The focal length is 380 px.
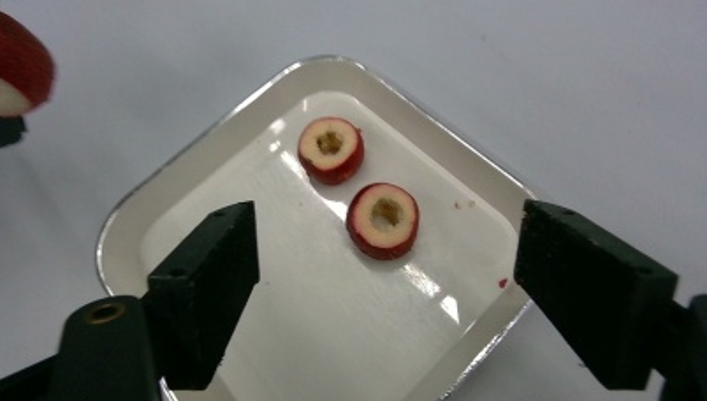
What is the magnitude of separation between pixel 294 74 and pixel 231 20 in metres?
0.083

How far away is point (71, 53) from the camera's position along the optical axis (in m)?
0.245

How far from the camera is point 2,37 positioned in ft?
0.332

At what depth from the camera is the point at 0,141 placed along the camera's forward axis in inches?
5.00

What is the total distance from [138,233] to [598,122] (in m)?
0.222

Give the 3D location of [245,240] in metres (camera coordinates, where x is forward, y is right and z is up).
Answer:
(0.090, -0.025, -0.009)

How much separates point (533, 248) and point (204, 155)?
151 millimetres

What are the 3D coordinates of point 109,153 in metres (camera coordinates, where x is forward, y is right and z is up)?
(0.208, -0.133, 0.026)

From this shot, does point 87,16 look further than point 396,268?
Yes

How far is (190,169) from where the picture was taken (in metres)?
0.183

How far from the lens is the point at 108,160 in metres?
0.206

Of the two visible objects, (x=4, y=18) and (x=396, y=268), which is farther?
(x=396, y=268)

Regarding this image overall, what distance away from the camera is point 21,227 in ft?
0.644

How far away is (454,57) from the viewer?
203mm

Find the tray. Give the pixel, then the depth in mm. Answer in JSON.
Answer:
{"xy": [333, 329], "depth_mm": 154}

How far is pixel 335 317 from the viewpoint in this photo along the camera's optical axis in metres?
0.156

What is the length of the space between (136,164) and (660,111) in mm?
260
